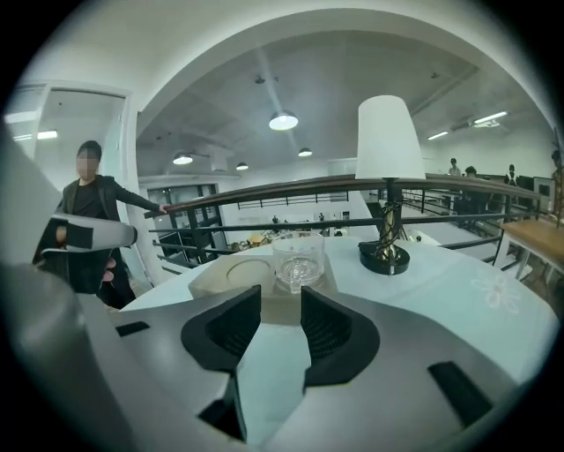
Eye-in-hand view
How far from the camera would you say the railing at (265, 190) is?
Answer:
0.669 metres.
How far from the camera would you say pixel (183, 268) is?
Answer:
1.453 metres.
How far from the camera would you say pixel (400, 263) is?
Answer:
0.232 metres.
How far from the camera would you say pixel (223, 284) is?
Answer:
0.190 metres.
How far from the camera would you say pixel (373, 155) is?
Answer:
0.212 metres.
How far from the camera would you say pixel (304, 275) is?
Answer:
0.168 metres.
